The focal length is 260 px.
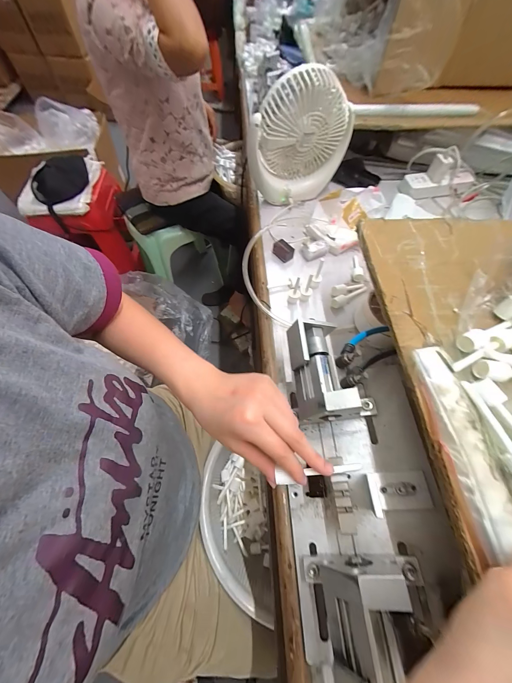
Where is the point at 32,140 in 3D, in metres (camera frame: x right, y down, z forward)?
(-1.042, -0.936, 1.224)

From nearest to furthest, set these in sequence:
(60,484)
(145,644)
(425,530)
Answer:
(60,484) → (425,530) → (145,644)

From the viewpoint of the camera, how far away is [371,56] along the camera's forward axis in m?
0.55

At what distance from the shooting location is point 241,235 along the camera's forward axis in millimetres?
909

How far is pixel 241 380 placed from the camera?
0.842 feet

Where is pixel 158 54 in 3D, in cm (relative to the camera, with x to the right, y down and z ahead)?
(-17.5, -51.3, 46.8)

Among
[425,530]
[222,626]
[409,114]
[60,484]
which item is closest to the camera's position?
[60,484]

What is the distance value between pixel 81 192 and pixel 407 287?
46.23 inches

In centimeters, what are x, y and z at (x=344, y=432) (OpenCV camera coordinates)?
(11.1, 11.4, 32.9)

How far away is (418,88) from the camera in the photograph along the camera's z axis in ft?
1.84

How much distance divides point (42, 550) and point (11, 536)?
21 mm

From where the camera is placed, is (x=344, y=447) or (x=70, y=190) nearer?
(x=344, y=447)

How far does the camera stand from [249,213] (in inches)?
23.74

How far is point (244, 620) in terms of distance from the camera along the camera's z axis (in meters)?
0.40

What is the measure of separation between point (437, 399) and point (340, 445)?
13.3cm

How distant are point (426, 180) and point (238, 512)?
2.712 ft

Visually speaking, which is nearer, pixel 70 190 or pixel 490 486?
pixel 490 486

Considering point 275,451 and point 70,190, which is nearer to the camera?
point 275,451

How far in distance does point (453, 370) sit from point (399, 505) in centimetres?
15.5

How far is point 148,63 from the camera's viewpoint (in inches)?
19.58

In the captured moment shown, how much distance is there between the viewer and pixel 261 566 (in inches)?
19.77

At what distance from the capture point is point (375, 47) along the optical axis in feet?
1.80

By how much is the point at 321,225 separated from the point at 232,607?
26.29 inches
